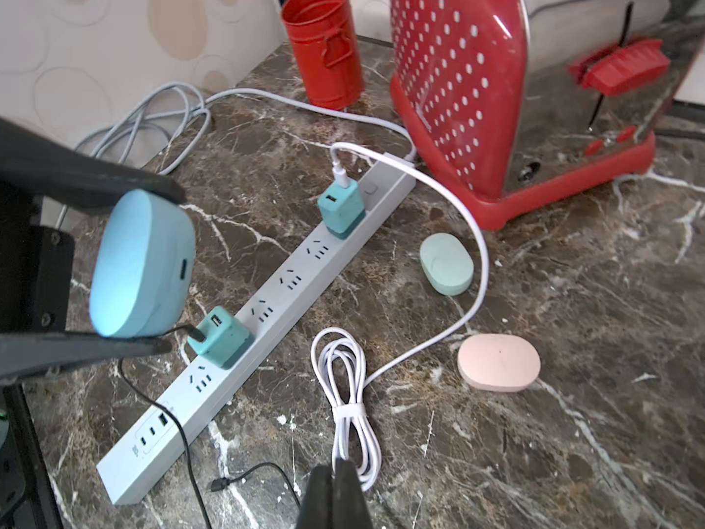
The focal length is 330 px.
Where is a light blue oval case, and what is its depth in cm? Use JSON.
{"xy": [148, 239], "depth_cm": 12.8}
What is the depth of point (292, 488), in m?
0.283
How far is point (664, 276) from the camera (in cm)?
28.1
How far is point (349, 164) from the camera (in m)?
0.445
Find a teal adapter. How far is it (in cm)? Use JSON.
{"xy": [227, 342], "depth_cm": 29.2}
